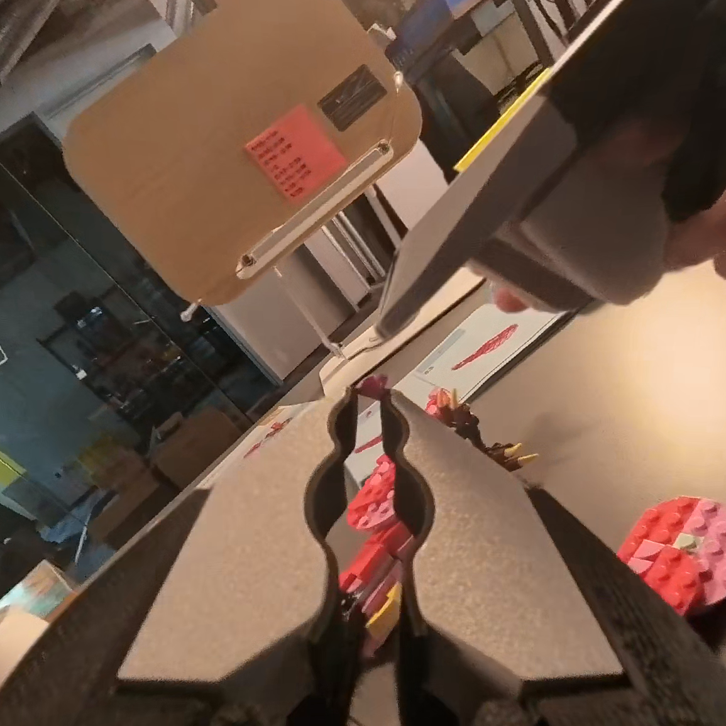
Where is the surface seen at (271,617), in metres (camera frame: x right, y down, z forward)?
(-0.013, 0.036, 0.067)

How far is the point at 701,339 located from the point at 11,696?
0.964ft

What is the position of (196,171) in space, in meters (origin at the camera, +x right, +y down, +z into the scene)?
(-0.171, -0.192, 0.577)

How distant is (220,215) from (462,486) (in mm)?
536

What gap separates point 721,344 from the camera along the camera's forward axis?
9.43 inches

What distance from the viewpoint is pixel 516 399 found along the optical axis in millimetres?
317

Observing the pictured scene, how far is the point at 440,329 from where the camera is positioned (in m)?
0.533

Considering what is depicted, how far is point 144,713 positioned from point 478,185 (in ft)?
0.410

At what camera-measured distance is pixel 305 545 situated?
0.080 meters

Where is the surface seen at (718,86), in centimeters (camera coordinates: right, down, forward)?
(8.7, -6.5, 13.3)

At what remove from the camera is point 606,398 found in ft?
0.857

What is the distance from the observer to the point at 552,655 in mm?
61

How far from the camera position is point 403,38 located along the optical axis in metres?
2.476

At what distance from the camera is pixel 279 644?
2.46 inches

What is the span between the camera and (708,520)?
0.526 feet
